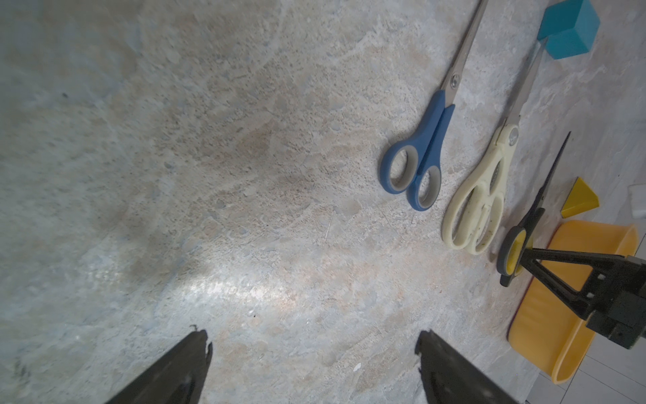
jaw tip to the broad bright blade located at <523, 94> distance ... 271 mm
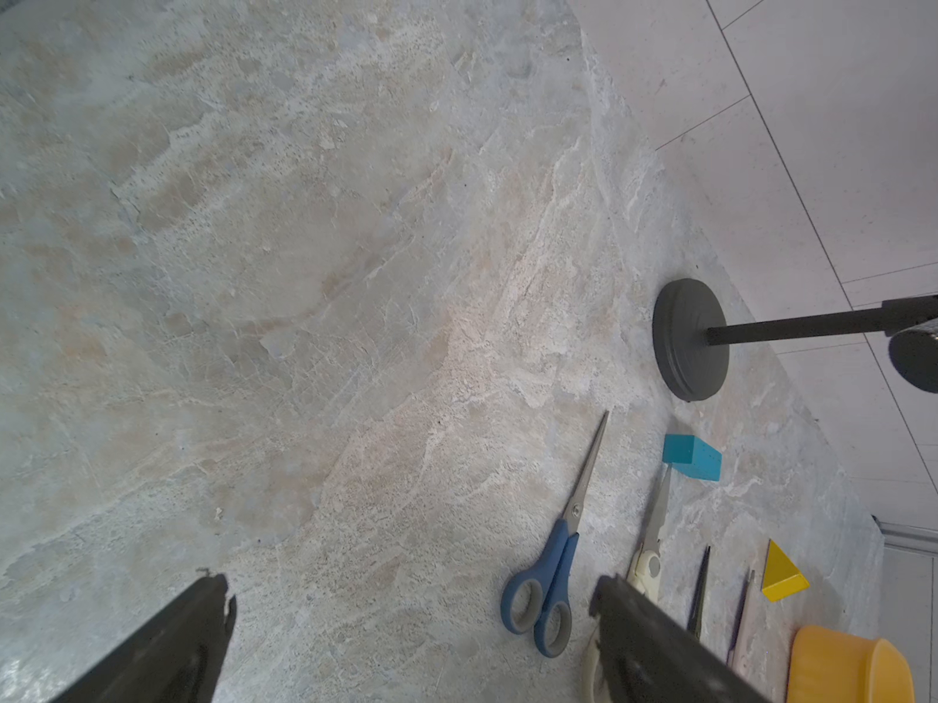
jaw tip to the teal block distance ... 343 mm
